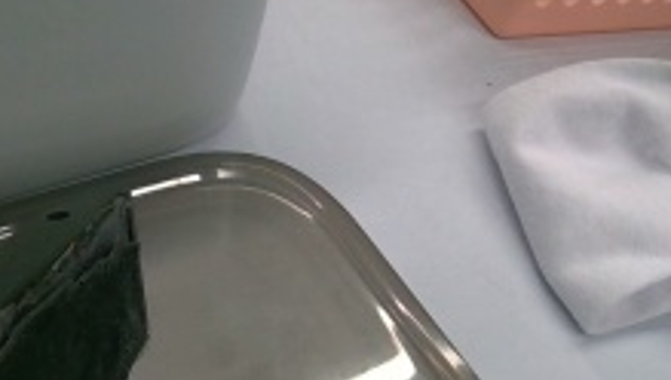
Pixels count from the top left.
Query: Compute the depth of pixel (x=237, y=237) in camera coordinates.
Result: 16.9 cm
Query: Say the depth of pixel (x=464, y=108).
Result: 23.2 cm
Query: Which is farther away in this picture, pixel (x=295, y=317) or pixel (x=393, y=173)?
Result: pixel (x=393, y=173)
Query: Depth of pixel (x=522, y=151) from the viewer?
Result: 20.8 cm
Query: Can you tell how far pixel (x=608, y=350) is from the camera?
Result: 17.5 cm
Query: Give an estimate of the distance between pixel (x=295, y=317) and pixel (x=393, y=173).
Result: 6.3 cm
